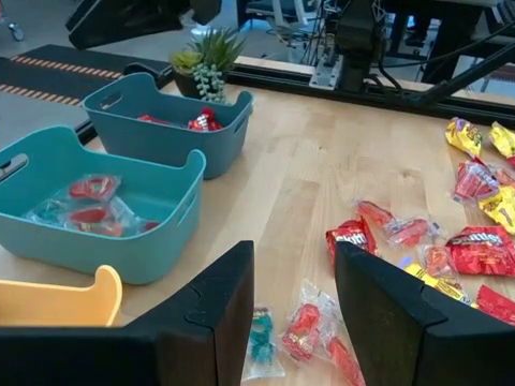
1. How far away along the pointing direction is the smooth teal plastic bin at [160, 191] from the gripper fingertips? Roughly is fine. Write numbers in words.
Twenty-eight centimetres.
2. How far is the yellow packet at [505, 205] from my fingertips? Roughly is fine. Write numbers in words.
Forty-two centimetres.
3. Work out how far left or right the smooth teal plastic bin at [160, 191] is from the claw. Roughly is fine. Write numbers in words.
Fourteen centimetres to the left.
